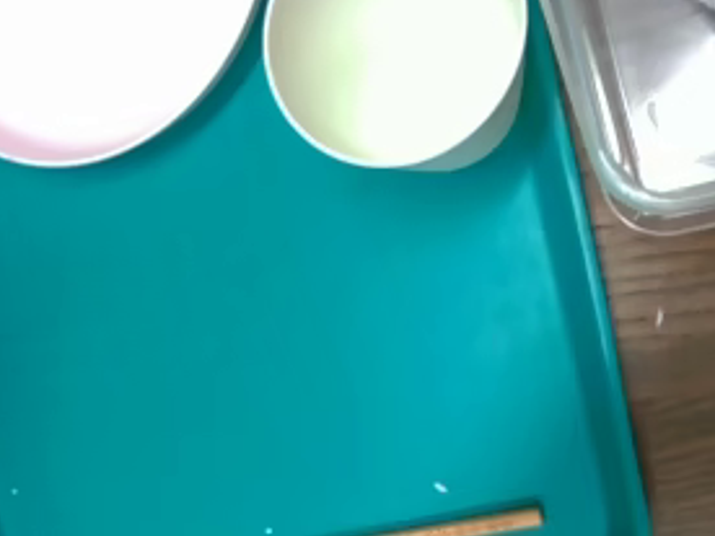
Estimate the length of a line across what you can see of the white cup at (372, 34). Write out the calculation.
Actual size: about 7.5 cm
Endpoints: (265, 34), (524, 34)
Apparent size = 524 - 265 = 259 px
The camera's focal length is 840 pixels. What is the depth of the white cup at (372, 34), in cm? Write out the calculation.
Distance = focal length * actual size / apparent size = 840 * 7.5 / 259 = 24.3 cm
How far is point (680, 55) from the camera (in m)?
0.294
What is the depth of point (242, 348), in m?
0.351
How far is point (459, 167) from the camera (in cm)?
29.5
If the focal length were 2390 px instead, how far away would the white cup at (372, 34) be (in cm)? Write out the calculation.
Distance = focal length * actual size / apparent size = 2390 * 7.5 / 259 = 69.2 cm
